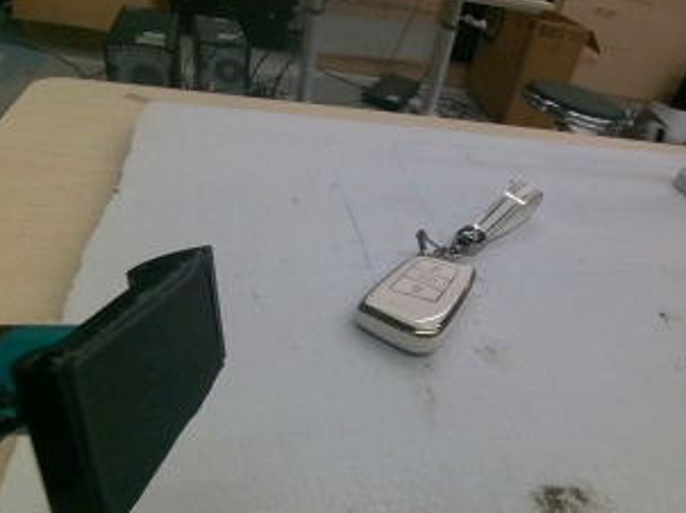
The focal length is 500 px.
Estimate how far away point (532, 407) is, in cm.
21.3
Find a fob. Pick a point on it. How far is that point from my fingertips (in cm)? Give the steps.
Where the fingertips would meet: pixel (449, 273), depth ≈ 11.4 cm
Fob: pixel (412, 305), depth ≈ 22.5 cm
Forward = object depth − fingertip depth = 22.5 − 11.4 = 11.1 cm
Right of the fingertips ≈ -0.7 cm
Down from the fingertips ≈ 2.2 cm
Straight-line distance = √(forward² + right² + down²) = √(11.1² + (-0.7)² + 2.2²) = 11.3 cm
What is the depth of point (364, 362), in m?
0.21
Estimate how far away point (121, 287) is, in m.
0.22
